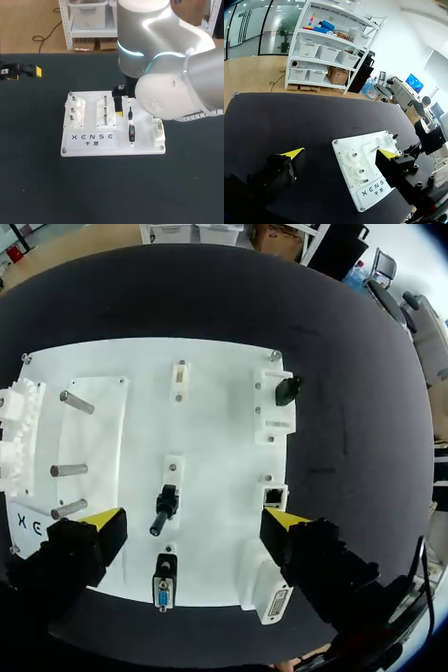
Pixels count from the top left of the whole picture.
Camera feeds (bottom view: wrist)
The estimated depth of the board at (213,411) from the camera is 16cm.
A string stretched from the board at (213,411) to the surface at (160,466) would measure 6cm.
Relative to the camera, the small black connector at (164,505) sits at a depth of 11cm.
The multi-pin plug at (164,583) and the small black connector at (164,505) are 5cm apart.
Of the multi-pin plug at (164,583) and the Ethernet socket at (275,496), nearest the camera position is the multi-pin plug.
In this image, the depth of the surface at (160,466) is roughly 15cm.
